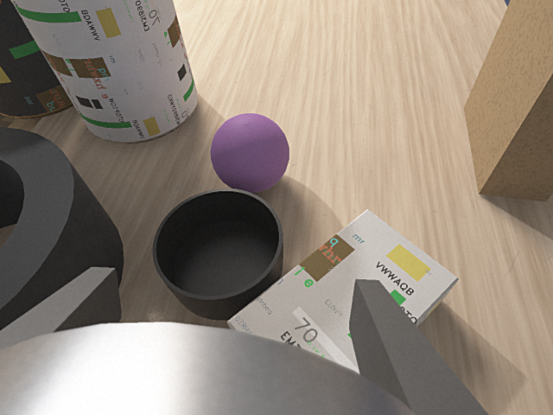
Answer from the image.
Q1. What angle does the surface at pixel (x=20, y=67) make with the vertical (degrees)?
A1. around 0 degrees

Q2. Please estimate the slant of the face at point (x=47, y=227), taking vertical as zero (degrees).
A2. around 90 degrees

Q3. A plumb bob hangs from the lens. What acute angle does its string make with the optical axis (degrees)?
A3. around 38 degrees

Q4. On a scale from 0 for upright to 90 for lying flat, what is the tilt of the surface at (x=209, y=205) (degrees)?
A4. around 2 degrees

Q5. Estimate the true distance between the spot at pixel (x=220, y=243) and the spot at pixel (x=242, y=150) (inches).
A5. around 1.8 in

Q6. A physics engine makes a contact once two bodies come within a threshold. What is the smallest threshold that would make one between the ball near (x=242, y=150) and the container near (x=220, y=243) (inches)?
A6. around 0.3 in

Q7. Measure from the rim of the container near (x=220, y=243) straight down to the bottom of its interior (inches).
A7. around 0.9 in

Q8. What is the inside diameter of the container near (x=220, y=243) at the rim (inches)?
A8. around 2.0 in

